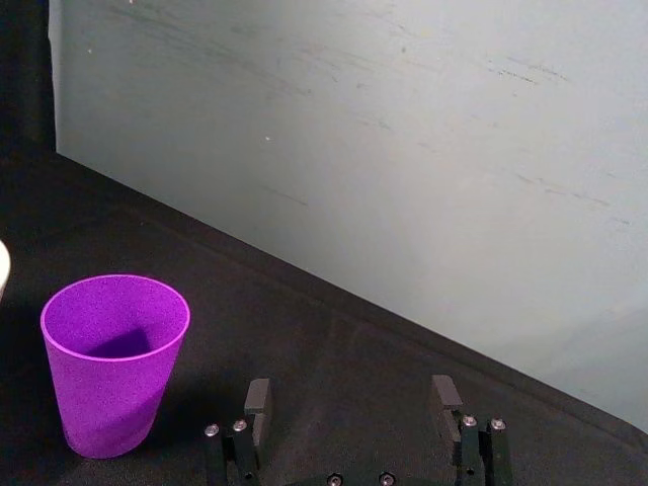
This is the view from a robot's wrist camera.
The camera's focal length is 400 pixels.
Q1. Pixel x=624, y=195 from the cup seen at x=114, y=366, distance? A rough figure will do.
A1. 665 millimetres

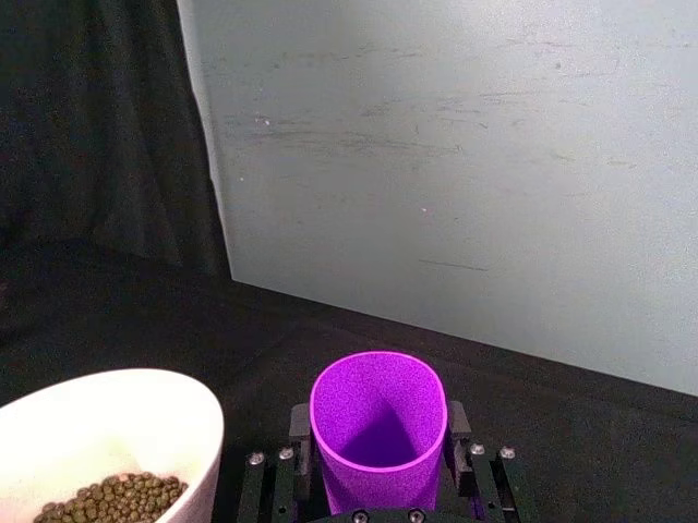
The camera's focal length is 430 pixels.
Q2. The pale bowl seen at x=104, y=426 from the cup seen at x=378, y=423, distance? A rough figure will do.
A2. 170 millimetres

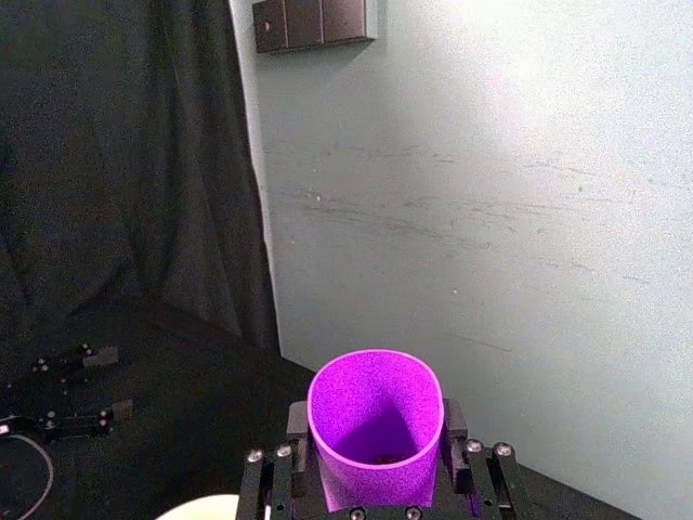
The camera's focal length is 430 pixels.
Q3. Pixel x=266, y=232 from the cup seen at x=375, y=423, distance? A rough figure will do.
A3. 870 millimetres

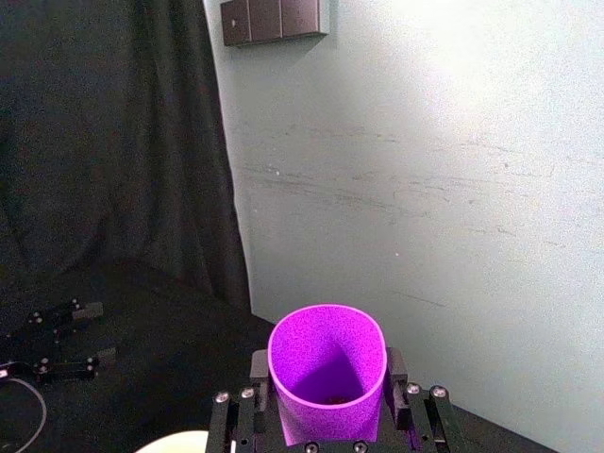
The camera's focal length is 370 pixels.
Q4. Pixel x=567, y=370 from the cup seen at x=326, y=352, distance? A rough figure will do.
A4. 677 millimetres

